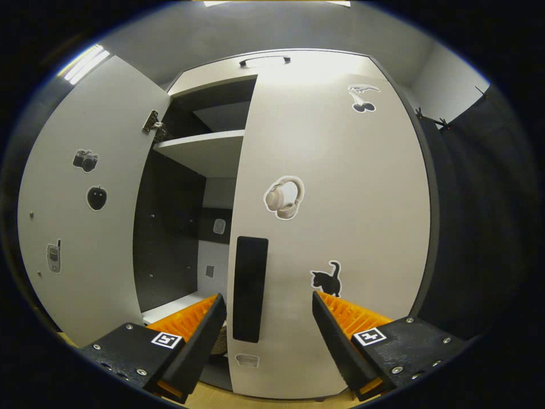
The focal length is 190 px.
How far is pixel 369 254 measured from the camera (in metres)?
0.181

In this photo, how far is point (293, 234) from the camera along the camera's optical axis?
0.668 ft

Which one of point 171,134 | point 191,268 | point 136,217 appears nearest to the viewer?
point 136,217

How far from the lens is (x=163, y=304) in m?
0.343

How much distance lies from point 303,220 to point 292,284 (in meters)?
0.087

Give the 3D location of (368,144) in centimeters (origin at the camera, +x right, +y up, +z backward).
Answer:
(12.7, 9.0, -20.3)

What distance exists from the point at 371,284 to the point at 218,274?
466 mm

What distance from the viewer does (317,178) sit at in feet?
0.688

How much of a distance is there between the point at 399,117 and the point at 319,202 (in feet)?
0.687

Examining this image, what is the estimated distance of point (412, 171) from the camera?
184 millimetres

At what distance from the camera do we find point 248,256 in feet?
0.573

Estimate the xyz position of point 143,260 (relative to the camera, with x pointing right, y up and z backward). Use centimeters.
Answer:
(-28.0, -13.7, -30.4)

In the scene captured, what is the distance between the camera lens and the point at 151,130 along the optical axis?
28.5 cm

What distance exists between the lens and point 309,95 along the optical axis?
23.4 cm

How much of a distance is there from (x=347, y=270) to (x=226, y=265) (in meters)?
0.415

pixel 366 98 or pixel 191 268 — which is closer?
pixel 366 98

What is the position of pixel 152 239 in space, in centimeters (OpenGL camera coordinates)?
(-27.0, -8.8, -33.6)

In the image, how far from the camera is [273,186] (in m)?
0.219

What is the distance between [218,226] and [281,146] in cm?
38.8

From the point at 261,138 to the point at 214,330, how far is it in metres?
0.252

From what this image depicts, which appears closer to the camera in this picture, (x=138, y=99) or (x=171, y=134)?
(x=138, y=99)

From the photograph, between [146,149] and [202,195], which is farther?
[202,195]

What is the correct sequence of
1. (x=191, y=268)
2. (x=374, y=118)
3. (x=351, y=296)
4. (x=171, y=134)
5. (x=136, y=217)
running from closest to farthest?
(x=351, y=296) < (x=374, y=118) < (x=136, y=217) < (x=171, y=134) < (x=191, y=268)
